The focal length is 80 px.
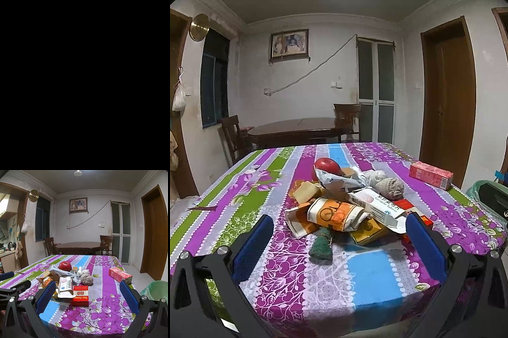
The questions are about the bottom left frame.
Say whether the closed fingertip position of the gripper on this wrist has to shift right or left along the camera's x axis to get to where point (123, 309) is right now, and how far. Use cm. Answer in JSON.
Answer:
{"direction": "right", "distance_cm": 11.0}

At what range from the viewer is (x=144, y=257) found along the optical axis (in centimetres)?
166.5

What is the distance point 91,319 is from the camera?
156 mm

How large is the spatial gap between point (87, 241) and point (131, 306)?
7.980 feet

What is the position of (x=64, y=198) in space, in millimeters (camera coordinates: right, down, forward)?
(-700, -1942, 2234)

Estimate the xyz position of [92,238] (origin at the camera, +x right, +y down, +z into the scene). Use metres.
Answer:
(0.274, -0.469, 2.412)

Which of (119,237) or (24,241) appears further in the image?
(119,237)

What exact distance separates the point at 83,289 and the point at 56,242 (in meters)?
2.614

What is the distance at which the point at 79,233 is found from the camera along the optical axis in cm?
244.3

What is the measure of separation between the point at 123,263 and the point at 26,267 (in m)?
2.699

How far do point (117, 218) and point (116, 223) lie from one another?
0.577ft

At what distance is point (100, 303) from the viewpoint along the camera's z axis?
21.5 cm

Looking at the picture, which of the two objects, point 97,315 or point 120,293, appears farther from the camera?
point 120,293

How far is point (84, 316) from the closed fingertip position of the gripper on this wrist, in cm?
13.6

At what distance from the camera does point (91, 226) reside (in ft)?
7.684

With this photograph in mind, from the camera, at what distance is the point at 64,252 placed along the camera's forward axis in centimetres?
141.1

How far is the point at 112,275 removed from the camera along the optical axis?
0.384 metres

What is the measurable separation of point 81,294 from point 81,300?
0.106 ft

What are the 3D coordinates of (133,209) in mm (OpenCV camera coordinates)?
(1629, -1528, 1945)

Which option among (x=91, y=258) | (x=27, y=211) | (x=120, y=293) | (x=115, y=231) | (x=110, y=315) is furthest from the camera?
(x=115, y=231)

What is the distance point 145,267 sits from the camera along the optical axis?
66.93 inches

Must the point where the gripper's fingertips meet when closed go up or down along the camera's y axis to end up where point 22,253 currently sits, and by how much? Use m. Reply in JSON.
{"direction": "up", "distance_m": 0.076}

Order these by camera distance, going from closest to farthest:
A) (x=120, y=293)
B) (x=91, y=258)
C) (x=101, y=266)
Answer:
1. (x=120, y=293)
2. (x=101, y=266)
3. (x=91, y=258)

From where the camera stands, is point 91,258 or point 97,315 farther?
point 91,258

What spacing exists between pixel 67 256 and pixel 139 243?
7.023ft

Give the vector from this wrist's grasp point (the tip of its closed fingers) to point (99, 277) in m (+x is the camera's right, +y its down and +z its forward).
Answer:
(0.071, 0.077, 0.265)

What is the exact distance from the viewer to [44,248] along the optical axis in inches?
82.43
